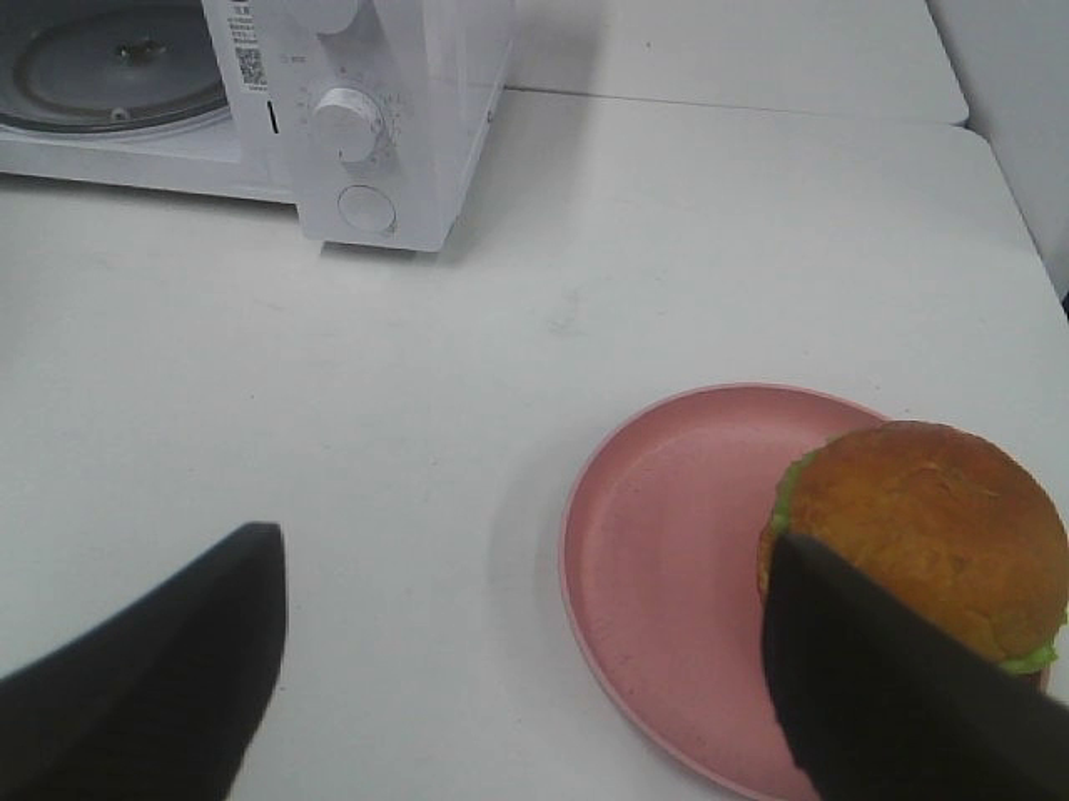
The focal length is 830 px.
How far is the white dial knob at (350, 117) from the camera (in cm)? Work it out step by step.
Physical size ≈ 3.9 cm
Edge pixels: (329, 154), (365, 94)
Apparent size = √((365 − 329)² + (154 − 94)²) = 70 px
Distance = focal length × physical size / apparent size = 830 × 3.9 / 70 = 46.2 cm
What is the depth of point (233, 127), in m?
0.555
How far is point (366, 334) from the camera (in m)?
0.500
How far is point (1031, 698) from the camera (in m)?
0.079
